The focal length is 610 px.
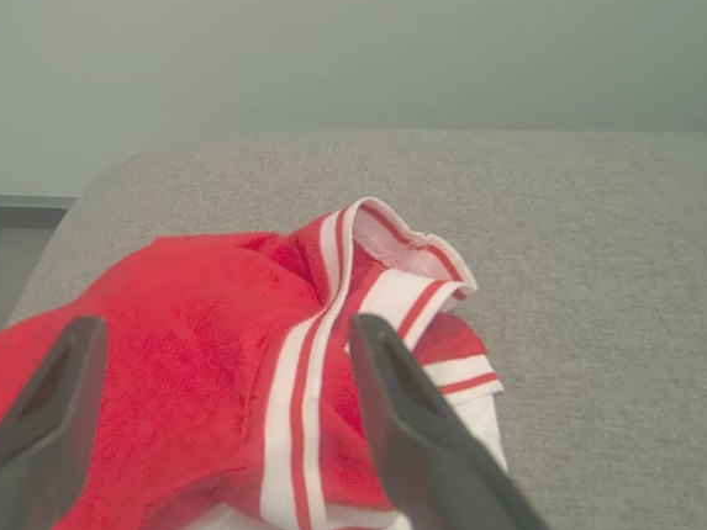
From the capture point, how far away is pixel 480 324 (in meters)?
0.271

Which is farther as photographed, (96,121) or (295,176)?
(96,121)

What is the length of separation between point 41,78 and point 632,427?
65.6 centimetres

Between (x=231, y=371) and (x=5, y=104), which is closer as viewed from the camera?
(x=231, y=371)

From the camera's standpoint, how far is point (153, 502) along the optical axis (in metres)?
0.141

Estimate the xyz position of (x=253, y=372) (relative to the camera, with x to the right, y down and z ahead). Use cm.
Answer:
(-2.9, 3.1, 17.0)

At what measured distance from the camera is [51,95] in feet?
2.139

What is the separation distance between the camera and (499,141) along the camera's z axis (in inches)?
15.63

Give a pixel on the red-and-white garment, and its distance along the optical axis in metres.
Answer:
(215, 372), 0.174 metres

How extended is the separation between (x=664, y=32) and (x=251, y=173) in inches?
18.12

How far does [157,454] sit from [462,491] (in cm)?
10.4

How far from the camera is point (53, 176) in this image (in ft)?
2.414

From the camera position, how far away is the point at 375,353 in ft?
0.309

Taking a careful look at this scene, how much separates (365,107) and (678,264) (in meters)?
0.427

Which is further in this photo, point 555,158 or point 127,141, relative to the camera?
point 127,141

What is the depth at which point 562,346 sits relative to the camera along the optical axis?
0.865 feet

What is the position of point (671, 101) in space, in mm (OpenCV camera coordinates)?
(314, -163, 676)

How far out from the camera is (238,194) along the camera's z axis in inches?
13.64
